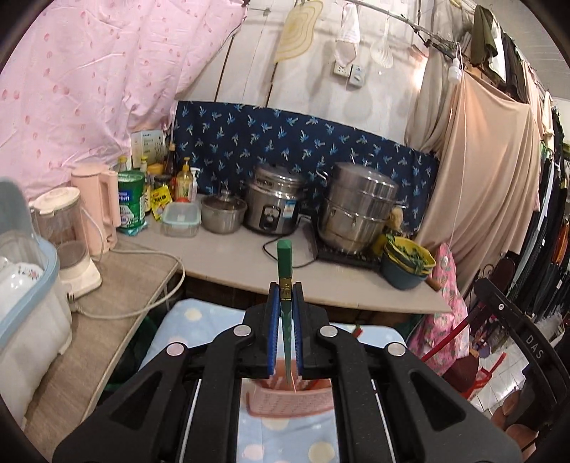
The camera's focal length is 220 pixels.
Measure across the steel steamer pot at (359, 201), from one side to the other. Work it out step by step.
Actual size ≈ 26.4 cm
Opposite edges: (325, 192), (384, 225)
Apparent size = √((384 − 325)² + (225 − 192)²) = 68 px
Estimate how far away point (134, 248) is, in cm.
56.2
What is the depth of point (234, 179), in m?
1.12
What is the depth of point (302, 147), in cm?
101.1
